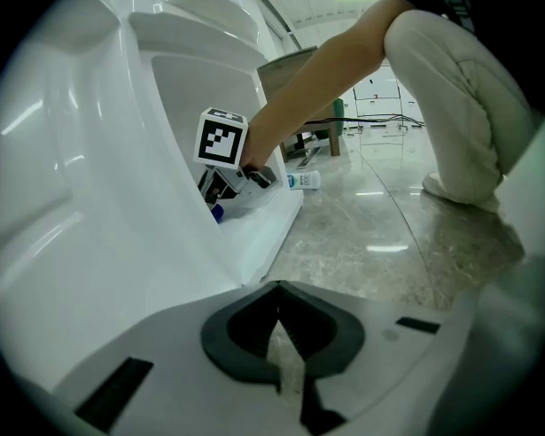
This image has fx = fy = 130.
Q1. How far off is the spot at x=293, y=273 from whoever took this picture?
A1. 0.219 metres

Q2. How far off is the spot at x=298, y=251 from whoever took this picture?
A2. 0.260 metres

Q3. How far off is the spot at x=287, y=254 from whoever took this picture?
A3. 0.261 metres

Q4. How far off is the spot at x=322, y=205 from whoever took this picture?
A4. 0.378 metres

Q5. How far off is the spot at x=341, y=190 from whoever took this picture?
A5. 0.422 metres

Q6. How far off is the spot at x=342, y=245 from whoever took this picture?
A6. 0.238 metres

